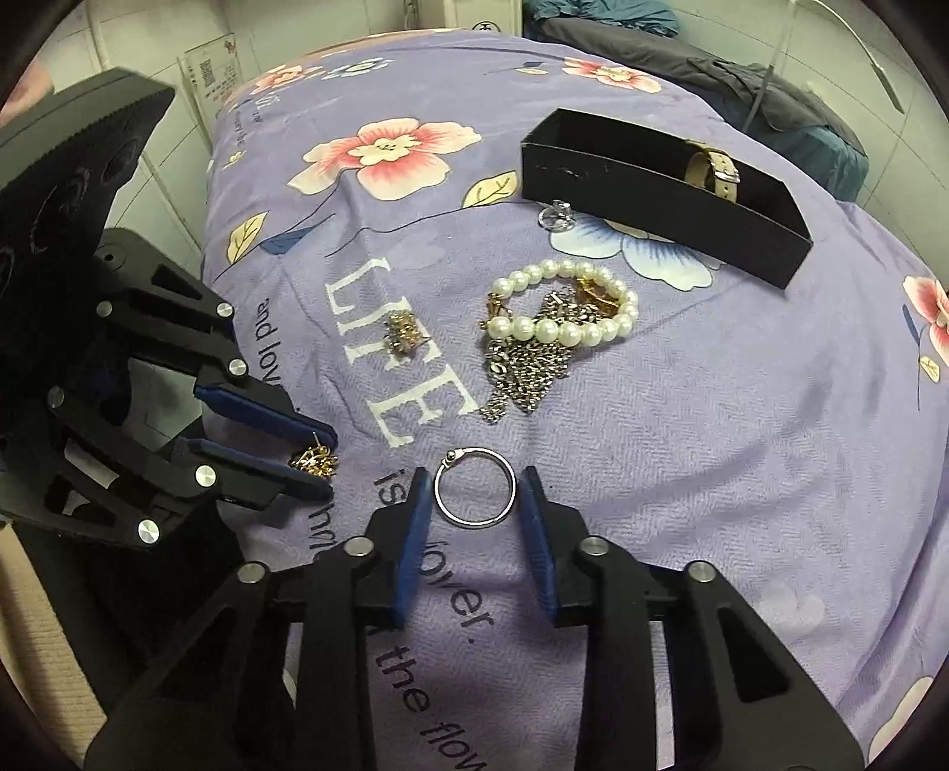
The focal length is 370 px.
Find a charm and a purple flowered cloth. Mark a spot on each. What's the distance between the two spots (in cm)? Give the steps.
Charm: pixel (403, 338), depth: about 15.3 cm
Purple flowered cloth: pixel (763, 432), depth: about 11.8 cm
Difference in the image plane: about 15.8 cm
Depth difference = 15.3 - 11.8 = 3.5 cm
Distance = sqrt(difference in the image plane^2 + depth difference^2) = sqrt(15.8^2 + 3.5^2) = 16.2 cm
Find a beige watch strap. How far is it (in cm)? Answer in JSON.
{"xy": [713, 164], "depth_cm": 15.3}
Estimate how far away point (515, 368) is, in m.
0.144
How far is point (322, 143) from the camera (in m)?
0.275
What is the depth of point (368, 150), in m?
0.256
